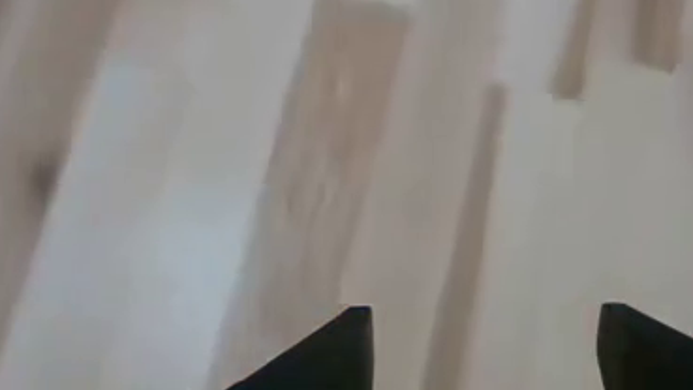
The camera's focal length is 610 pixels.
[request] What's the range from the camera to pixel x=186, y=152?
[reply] 28.7 cm.
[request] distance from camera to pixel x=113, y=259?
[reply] 27.9 cm.
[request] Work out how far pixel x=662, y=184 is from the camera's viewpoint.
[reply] 26.5 cm.
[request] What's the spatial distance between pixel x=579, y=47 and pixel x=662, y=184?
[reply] 7.7 cm.
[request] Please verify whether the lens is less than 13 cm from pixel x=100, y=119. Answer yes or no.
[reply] No.
